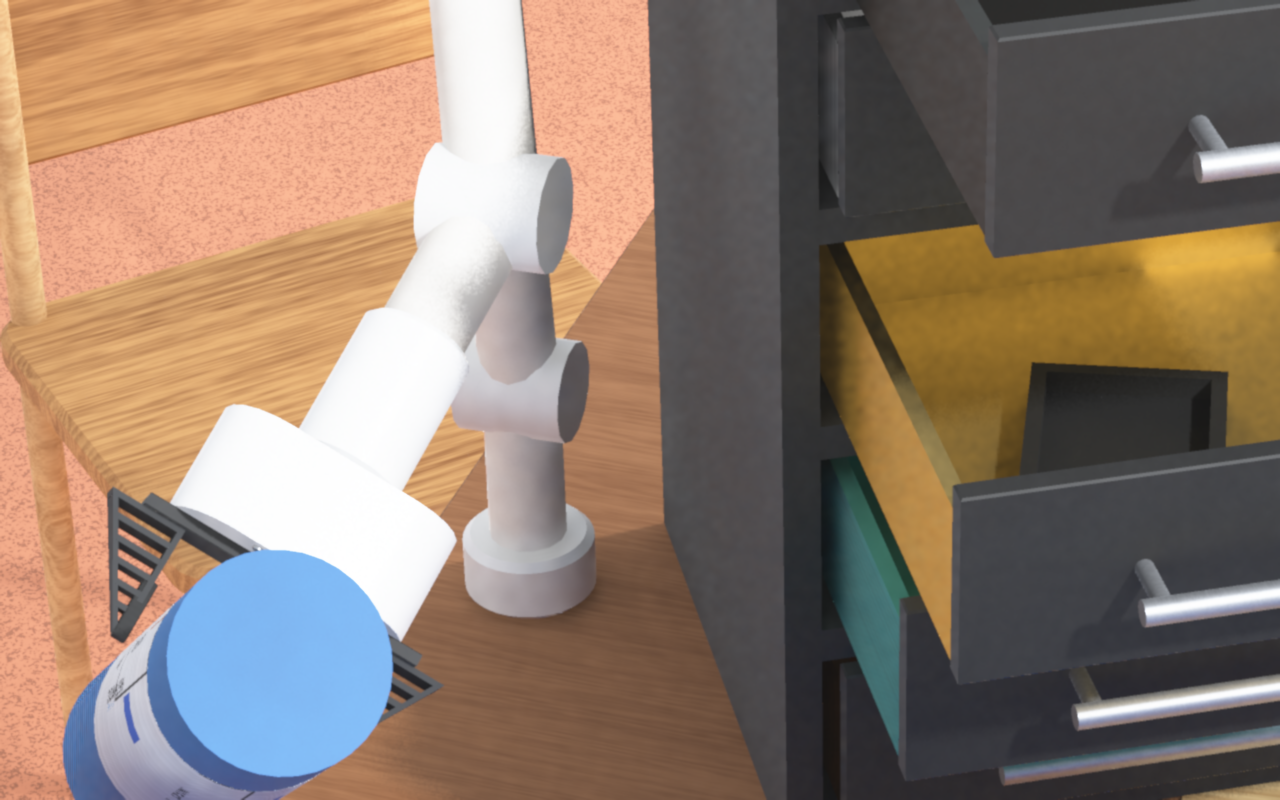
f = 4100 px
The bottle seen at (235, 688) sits 1.56 metres from the camera.
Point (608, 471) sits 2.22 metres from the camera.
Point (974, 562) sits 1.61 metres from the camera.
